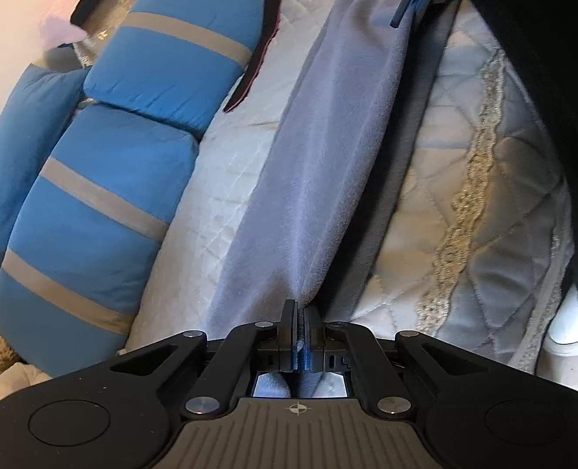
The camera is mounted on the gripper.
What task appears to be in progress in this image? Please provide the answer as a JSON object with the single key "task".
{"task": "handling or folding a grey-blue garment on a quilted surface"}
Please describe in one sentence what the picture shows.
A black gripper is positioned at a grey-blue piece of fabric lying on a pale quilted surface, with a blue and beige striped fabric item to the left.
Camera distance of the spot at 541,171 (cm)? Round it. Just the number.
15
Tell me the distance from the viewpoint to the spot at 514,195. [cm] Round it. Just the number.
14
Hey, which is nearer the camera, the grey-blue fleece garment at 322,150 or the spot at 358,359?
spot at 358,359
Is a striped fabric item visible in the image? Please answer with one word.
Yes
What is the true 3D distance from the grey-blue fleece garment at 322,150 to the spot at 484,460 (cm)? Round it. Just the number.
18
